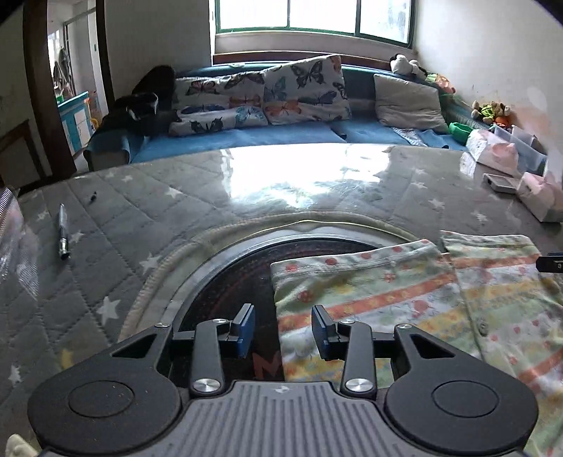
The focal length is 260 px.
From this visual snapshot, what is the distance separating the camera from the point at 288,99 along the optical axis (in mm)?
1475

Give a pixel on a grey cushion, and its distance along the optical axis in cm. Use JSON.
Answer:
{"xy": [408, 102], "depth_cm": 154.8}

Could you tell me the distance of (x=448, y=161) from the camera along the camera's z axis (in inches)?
15.91

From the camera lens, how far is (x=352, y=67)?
152.8cm

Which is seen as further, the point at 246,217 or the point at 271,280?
the point at 246,217

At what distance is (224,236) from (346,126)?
150.2 cm

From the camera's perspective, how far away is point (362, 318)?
0.180 m

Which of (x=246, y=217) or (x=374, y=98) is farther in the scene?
(x=374, y=98)

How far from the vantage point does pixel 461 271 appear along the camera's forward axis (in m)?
0.204

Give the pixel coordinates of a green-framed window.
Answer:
(312, 17)

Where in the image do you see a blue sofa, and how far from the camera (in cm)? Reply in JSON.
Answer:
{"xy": [246, 135], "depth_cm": 129.7}

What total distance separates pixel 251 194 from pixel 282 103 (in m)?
1.453

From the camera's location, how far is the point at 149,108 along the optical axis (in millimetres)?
1026

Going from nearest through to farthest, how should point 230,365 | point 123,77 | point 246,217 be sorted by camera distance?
1. point 230,365
2. point 246,217
3. point 123,77

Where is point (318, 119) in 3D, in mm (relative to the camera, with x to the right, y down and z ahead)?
(220, -814, 1510)

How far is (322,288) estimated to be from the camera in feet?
0.653

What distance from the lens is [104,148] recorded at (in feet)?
3.071

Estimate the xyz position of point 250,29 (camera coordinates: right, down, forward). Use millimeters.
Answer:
(-309, -2042, 1782)

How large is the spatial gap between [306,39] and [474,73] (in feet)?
5.069

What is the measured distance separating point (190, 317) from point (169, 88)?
1.674 metres
